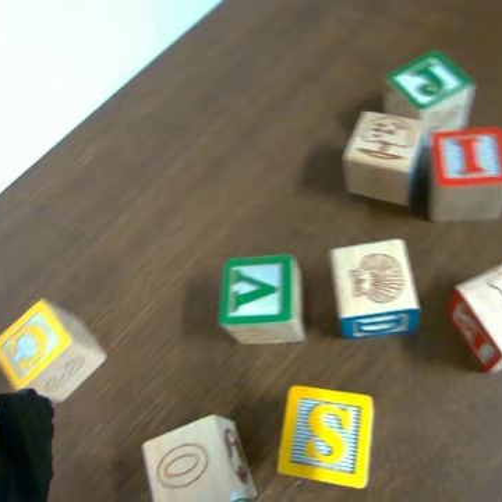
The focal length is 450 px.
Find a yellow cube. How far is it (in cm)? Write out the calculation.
Position in the image: (328, 417)
Endpoints: (283, 430), (370, 442)
Apparent size = √((370 − 283)² + (442 − 430)²) = 88 px
Actual size ≈ 3.0 cm
Distance from the camera = focal length × actual size / apparent size = 450 × 3.0 / 88 = 15.3 cm
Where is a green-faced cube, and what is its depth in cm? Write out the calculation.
Position in the image: (261, 311)
Endpoints: (221, 299), (300, 299)
Apparent size = 300 − 221 = 79 px
Actual size ≈ 3.3 cm
Distance from the camera = focal length × actual size / apparent size = 450 × 3.3 / 79 = 18.8 cm
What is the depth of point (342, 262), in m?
0.185
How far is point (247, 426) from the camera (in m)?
0.195
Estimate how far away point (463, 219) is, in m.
0.215
